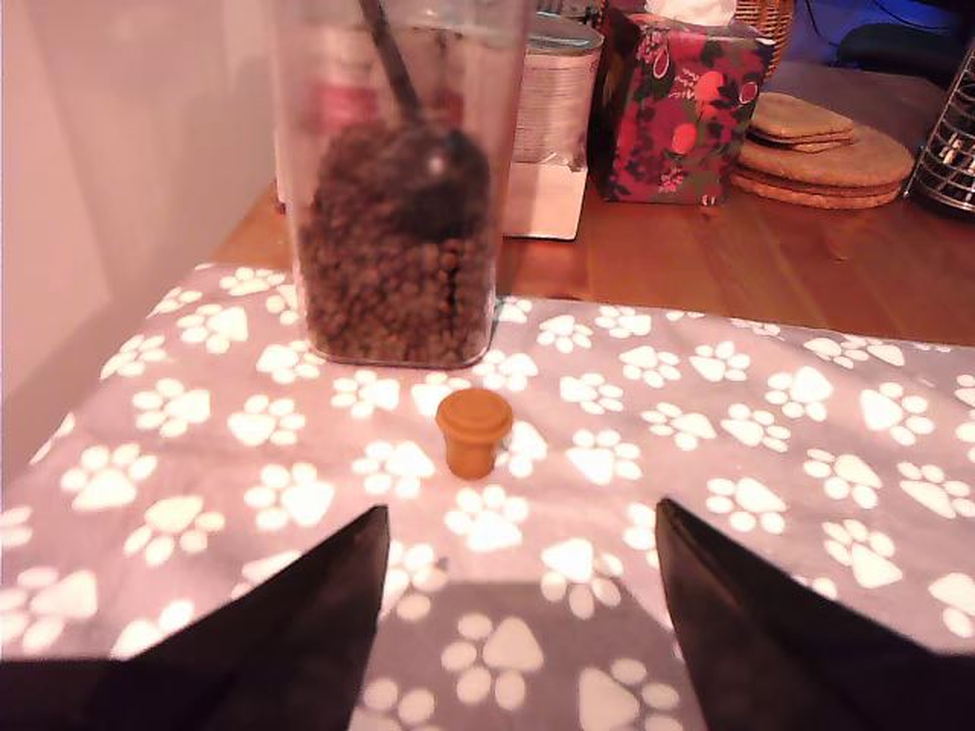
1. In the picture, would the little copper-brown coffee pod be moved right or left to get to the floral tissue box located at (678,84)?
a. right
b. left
a
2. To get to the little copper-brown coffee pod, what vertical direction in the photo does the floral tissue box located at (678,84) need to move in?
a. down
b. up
a
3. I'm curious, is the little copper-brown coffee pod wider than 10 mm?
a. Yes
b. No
a
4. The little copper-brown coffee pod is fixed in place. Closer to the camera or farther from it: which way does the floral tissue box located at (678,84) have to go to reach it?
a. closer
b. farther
a
